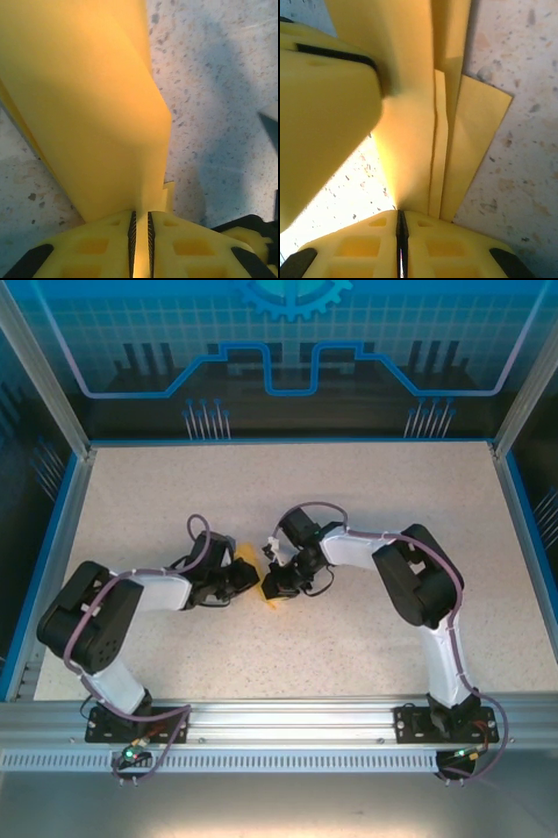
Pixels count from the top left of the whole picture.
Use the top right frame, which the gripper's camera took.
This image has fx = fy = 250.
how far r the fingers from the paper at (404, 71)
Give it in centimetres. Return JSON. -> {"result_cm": 5.7}
